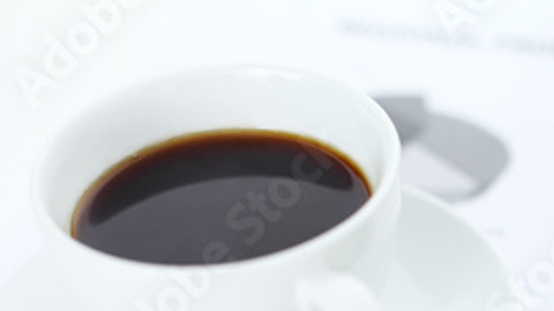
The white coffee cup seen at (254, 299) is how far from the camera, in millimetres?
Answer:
397 mm
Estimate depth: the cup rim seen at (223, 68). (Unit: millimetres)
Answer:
449 mm
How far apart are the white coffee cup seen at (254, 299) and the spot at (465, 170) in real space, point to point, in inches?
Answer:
6.1 in
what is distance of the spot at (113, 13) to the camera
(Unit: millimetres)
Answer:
626 mm
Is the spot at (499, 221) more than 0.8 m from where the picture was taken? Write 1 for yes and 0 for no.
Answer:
0
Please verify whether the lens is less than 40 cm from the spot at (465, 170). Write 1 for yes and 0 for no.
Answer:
0
